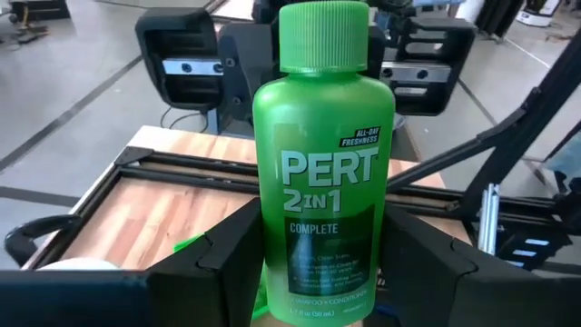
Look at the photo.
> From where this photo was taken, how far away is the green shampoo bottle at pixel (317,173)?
approximately 73 mm
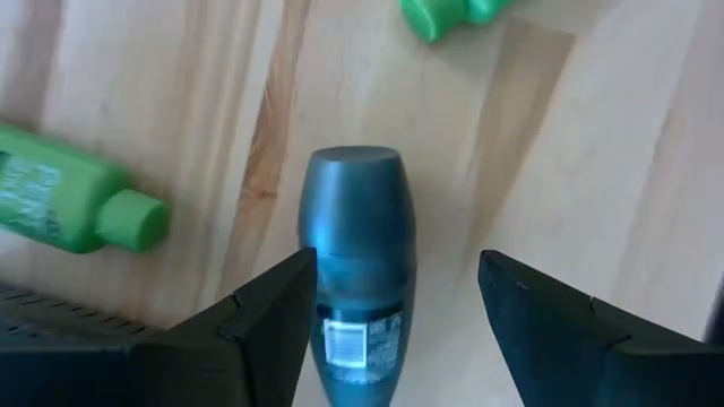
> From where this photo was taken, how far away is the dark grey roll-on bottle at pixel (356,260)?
approximately 116 mm
